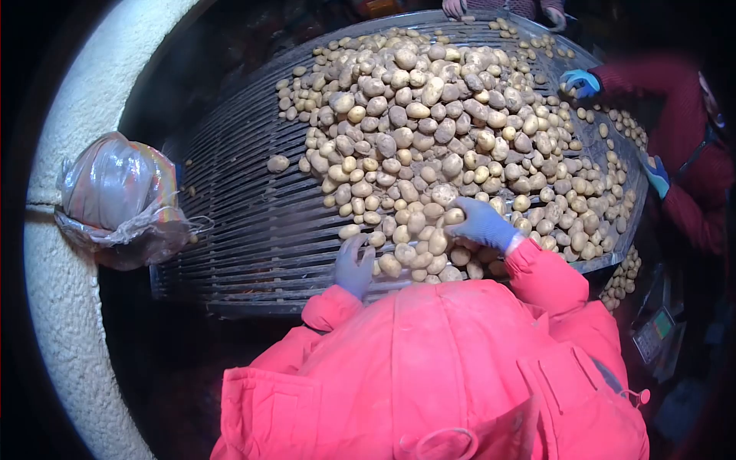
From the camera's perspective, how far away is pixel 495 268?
0.499 m

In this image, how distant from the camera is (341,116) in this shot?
518 millimetres

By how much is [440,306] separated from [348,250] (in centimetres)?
26.3

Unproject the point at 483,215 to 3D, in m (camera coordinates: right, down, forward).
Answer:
(0.183, -0.049, 0.402)

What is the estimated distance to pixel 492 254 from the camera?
49.9 cm

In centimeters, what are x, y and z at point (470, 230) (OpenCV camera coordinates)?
(15.8, -2.2, 41.0)

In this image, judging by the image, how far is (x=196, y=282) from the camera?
78.2 centimetres

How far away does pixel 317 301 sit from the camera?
414 mm

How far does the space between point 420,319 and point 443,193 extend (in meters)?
0.340

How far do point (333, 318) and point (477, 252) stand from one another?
1.127ft

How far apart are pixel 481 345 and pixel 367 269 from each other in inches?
11.90

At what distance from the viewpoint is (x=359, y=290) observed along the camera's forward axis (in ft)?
1.448

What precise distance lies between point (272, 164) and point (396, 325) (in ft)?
2.061

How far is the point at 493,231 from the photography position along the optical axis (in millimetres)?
385

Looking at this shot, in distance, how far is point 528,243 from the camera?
342 mm

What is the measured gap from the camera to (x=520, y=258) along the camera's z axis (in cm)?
34.1

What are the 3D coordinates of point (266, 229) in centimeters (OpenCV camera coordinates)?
(-36.9, -4.2, 67.6)
